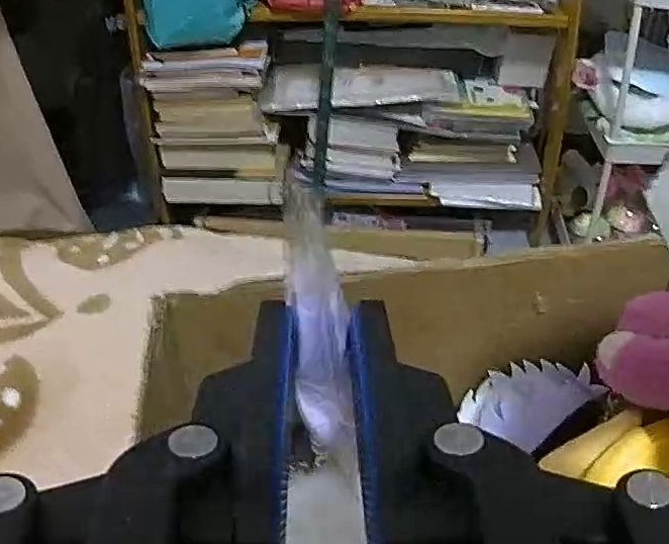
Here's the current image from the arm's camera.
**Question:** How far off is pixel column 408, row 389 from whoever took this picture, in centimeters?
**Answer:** 9.8 centimeters

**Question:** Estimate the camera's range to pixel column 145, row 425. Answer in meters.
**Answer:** 0.196 meters

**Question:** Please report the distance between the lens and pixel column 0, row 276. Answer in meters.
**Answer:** 0.435 meters

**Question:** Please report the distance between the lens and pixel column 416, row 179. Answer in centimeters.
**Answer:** 103.4 centimeters

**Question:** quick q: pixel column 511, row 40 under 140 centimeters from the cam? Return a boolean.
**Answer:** true

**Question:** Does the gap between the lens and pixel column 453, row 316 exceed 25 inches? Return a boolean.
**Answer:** false

